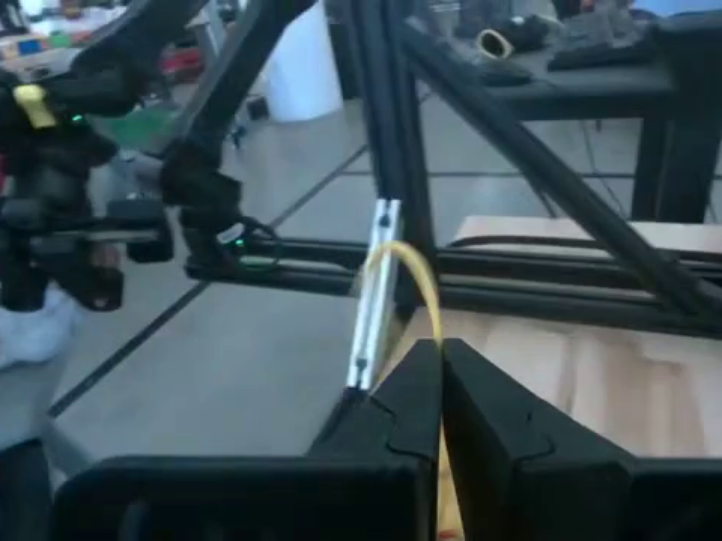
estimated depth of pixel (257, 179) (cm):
317.5
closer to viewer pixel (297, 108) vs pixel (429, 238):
pixel (429, 238)
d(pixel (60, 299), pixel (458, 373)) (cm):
60.1
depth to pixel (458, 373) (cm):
8.6
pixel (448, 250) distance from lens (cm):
48.2
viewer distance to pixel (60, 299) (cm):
57.1
